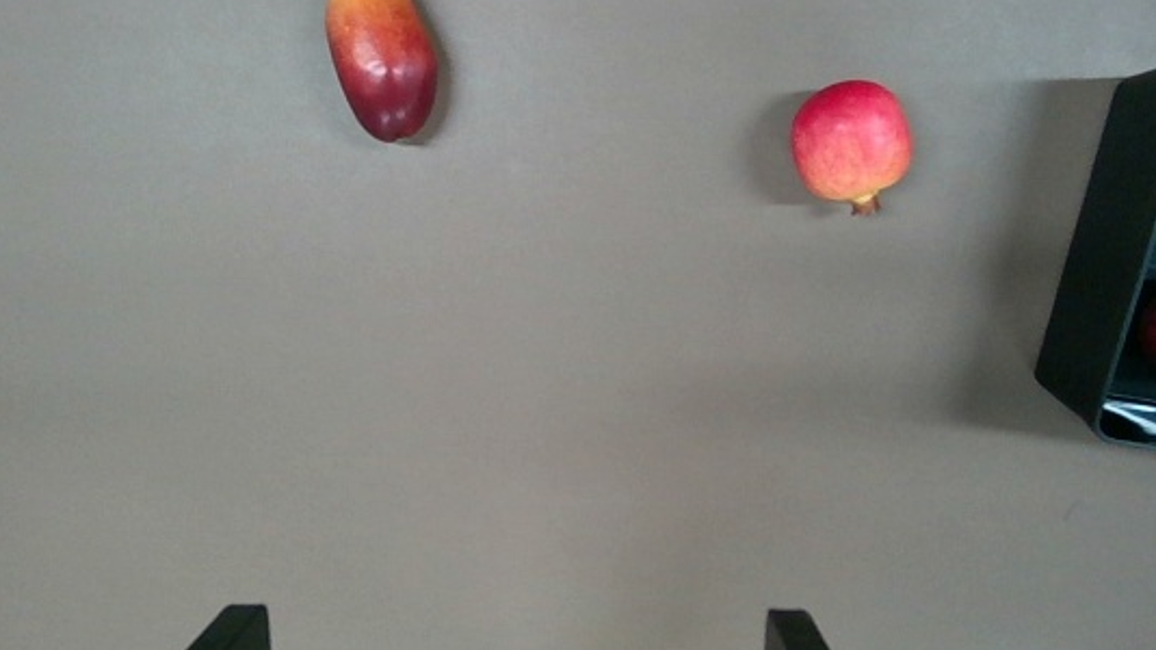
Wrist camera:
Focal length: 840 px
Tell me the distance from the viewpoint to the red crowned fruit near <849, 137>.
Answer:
522 mm
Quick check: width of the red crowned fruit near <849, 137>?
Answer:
77 mm
